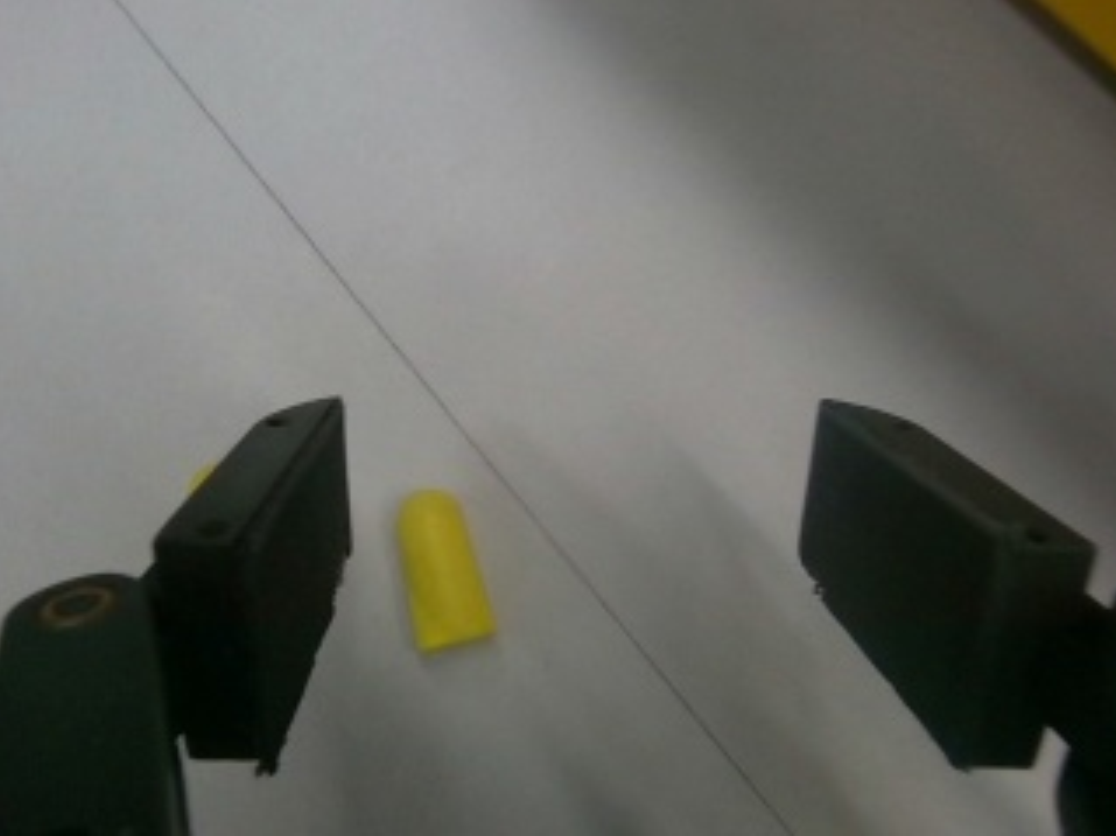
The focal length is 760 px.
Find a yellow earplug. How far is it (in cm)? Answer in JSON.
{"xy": [446, 568], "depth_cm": 11.5}
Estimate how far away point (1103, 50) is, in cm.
14.1
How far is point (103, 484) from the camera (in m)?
0.128
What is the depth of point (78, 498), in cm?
12.8
